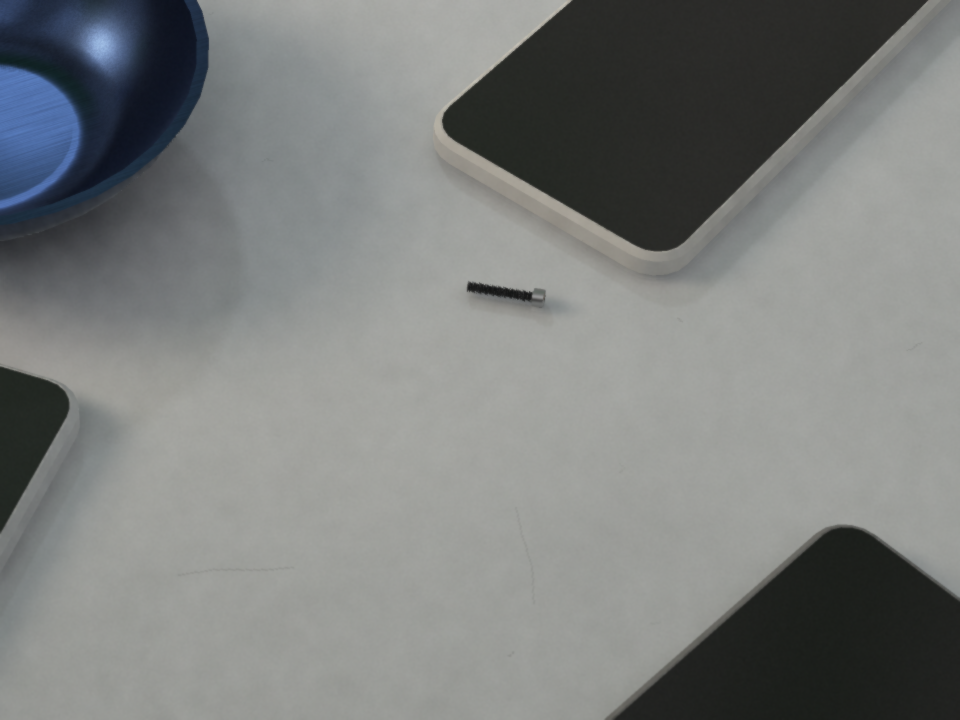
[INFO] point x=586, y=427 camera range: 24.0 inches
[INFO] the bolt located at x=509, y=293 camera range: 24.8 inches
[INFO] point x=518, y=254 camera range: 25.3 inches
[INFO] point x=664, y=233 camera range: 25.2 inches
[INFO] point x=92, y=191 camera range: 23.8 inches
